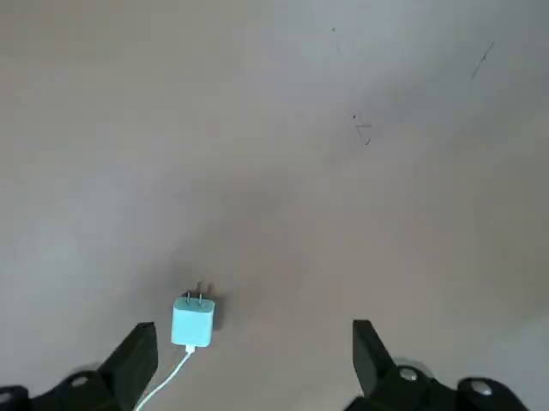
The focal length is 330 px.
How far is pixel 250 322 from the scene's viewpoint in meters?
0.382

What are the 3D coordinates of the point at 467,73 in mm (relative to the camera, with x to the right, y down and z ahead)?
(183, -128, 315)

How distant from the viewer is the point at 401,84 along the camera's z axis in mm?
317

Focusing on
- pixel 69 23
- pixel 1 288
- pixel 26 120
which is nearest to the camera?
pixel 69 23

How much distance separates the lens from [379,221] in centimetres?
35.2

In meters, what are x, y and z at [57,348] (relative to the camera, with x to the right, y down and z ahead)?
(-0.256, 0.167, 0.387)

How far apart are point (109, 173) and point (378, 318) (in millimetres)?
334

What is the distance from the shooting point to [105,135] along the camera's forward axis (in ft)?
1.069

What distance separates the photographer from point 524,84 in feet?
1.045

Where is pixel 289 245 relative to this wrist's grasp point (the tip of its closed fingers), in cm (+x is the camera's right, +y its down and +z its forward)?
(2.3, -1.3, 20.2)

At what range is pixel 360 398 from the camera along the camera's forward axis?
3.13 inches

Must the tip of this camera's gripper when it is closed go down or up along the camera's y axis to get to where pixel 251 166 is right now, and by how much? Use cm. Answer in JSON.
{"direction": "up", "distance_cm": 9.6}

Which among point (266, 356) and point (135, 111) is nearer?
point (135, 111)

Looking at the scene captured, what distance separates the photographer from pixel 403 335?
0.389 metres

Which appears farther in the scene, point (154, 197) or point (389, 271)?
point (389, 271)

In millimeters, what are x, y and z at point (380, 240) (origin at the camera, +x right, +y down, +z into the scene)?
(113, 36, 358)

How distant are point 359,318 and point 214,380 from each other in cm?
19.1

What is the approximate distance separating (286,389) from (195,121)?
0.332 meters

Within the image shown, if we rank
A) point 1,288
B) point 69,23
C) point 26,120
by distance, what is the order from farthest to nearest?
point 1,288 > point 26,120 > point 69,23

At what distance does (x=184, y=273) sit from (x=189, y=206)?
7.7cm

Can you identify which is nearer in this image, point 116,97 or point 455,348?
point 116,97

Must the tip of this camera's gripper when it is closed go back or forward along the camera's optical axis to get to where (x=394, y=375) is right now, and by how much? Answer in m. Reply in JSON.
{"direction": "back", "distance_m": 0.059}

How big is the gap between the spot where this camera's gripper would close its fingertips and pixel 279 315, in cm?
23.5

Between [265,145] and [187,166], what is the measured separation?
0.081 m

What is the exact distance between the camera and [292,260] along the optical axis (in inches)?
14.29

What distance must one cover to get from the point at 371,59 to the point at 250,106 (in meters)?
0.123

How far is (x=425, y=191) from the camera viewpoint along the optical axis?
1.131ft
